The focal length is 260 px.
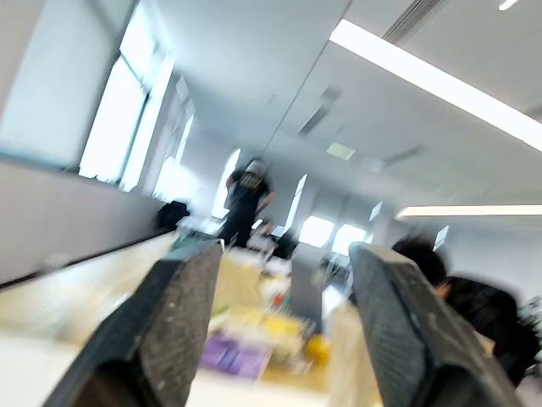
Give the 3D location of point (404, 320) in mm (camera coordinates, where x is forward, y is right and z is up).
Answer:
(61, 30, -23)

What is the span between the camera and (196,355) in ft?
0.257

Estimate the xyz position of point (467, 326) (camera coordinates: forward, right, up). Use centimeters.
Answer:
(5.9, 4.3, -2.4)

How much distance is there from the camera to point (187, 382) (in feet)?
0.238

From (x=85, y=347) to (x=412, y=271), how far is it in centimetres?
8.0

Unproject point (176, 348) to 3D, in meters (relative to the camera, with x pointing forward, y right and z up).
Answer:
(0.066, -0.026, -0.032)

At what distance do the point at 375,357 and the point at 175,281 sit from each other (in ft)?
0.204

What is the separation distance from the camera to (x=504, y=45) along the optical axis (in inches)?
56.04

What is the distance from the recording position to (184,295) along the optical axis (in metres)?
0.069

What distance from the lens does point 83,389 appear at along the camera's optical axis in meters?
0.045

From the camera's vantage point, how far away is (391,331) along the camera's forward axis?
0.067 metres

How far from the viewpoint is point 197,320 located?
7.8 centimetres

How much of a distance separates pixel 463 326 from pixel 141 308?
7.3 cm

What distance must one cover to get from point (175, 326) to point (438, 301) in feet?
0.214

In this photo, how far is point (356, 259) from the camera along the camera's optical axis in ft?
0.297

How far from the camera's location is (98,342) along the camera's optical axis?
5.2 centimetres

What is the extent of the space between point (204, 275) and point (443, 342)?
0.215 ft
